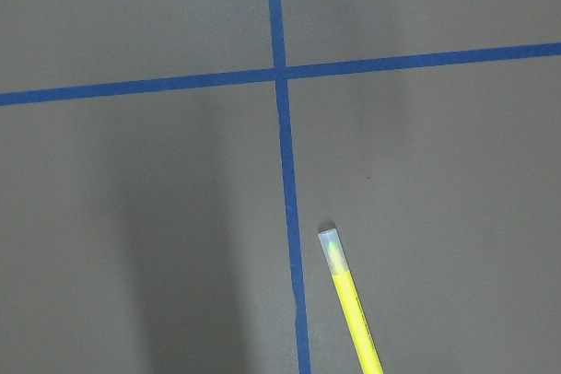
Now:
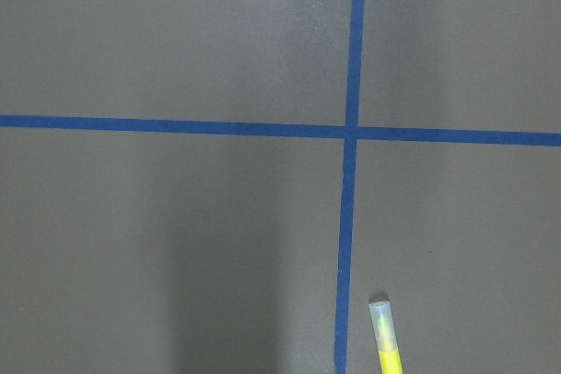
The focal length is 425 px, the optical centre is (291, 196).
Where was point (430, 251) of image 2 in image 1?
[368, 177]
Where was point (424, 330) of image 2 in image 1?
[371, 250]
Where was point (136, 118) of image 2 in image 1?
[69, 85]
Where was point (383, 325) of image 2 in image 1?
[333, 250]
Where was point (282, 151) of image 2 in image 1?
[217, 100]
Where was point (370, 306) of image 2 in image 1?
[319, 235]
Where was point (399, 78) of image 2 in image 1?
[319, 15]
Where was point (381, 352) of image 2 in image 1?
[334, 275]
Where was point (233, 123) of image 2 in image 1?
[165, 79]
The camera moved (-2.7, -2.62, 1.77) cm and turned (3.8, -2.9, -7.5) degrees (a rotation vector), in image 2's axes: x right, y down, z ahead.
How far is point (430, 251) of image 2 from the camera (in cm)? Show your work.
In image 1: (368, 177)
Lens distortion: small
Without the rotation = (368, 177) rotated by (-3.8, 2.9, 7.5) degrees = (390, 217)
Shift in x = 390 - 430 = -40 px
Pixels from centre = 390 - 291 = 99 px
Depth = (focal length * move right - pixels from centre * move ahead) / shift = (425 * (-2.7) - 99 * 1.77) / (-40) = (-1147.5 - 175.23) / (-40) = -1322.73 / (-40) = 33.1 cm
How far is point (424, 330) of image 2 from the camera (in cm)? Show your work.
In image 1: (371, 250)
Lens distortion: small
Without the rotation = (371, 250) rotated by (-3.8, 2.9, 7.5) degrees = (385, 291)
Shift in x = 385 - 424 = -39 px
Pixels from centre = 385 - 291 = 94 px
Depth = (focal length * move right - pixels from centre * move ahead) / shift = (425 * (-2.7) - 94 * 1.77) / (-39) = (-1147.5 - 166.38) / (-39) = -1313.88 / (-39) = 33.7 cm
